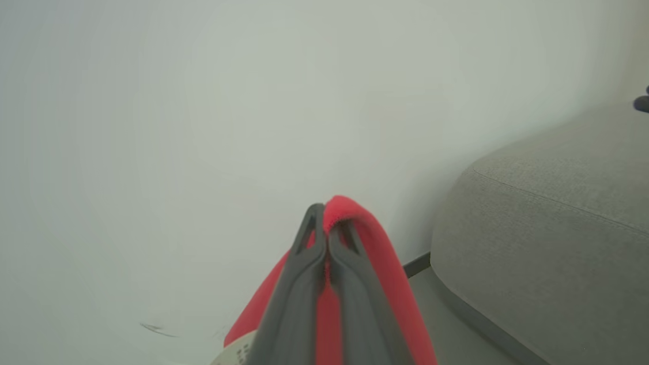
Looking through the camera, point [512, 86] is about 58.0 cm away.
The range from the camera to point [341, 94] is 40.5 cm.
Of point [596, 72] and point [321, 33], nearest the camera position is point [321, 33].
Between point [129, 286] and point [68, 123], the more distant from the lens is point [129, 286].
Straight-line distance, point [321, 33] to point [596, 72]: 86.4 cm.
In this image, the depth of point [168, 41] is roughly 28.8 cm.
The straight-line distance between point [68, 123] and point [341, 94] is 31.8 cm.
